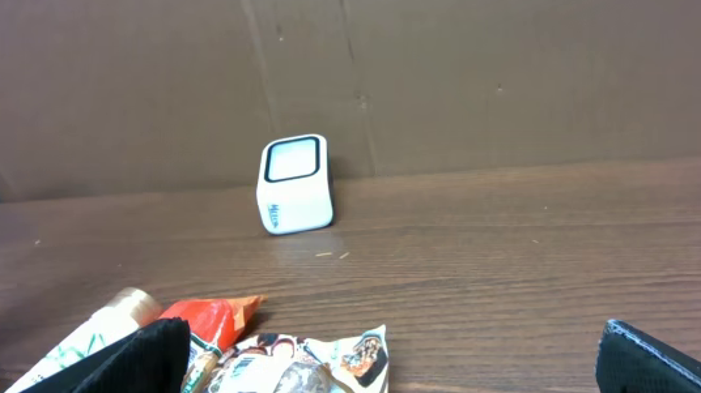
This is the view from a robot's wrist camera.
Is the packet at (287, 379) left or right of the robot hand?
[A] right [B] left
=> [B] left
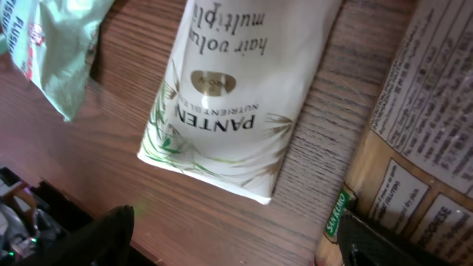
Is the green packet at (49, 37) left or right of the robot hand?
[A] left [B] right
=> [A] left
